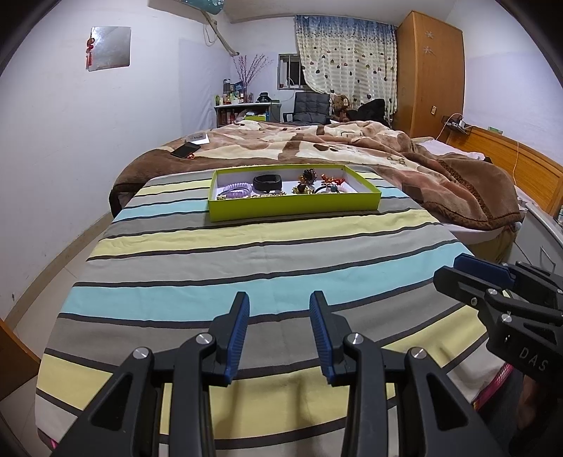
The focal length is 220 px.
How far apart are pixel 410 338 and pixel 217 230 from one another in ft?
0.852

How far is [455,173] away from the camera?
28.14 inches

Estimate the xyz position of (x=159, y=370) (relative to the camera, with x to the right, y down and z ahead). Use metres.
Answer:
(-0.044, 0.048, 0.061)

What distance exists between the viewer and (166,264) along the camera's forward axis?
0.745 feet

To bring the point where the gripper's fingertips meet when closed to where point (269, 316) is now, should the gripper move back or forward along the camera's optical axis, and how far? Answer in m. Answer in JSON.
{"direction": "forward", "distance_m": 0.048}

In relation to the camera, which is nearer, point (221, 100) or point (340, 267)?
point (340, 267)

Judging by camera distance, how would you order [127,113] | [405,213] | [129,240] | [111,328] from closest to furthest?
[111,328], [129,240], [405,213], [127,113]

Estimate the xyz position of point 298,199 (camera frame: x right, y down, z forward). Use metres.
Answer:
(0.030, -0.061, 0.307)

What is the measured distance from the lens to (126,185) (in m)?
0.699

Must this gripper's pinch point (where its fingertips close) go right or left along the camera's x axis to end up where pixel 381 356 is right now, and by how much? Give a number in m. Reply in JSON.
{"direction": "right", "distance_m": 0.038}

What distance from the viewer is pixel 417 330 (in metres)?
0.155

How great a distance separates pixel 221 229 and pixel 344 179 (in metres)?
0.264

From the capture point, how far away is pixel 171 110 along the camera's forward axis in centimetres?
158.3

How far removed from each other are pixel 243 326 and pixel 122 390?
0.063m

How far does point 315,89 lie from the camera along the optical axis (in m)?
2.129

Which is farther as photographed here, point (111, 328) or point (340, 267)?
point (340, 267)

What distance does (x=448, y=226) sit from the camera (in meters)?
0.528

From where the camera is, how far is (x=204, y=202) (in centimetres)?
35.6

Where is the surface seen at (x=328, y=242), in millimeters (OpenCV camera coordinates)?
(63, 0, 267)

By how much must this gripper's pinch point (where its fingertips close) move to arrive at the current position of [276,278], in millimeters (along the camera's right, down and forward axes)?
(-1, 3, 86)

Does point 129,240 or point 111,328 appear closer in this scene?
point 111,328

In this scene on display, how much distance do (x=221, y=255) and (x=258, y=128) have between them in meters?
1.434

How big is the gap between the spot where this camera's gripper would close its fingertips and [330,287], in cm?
9.4

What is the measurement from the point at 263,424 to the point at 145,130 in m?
1.974

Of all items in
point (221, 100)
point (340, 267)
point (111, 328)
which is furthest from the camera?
point (221, 100)

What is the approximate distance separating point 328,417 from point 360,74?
2.981 m

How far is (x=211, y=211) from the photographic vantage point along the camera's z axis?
0.293 metres
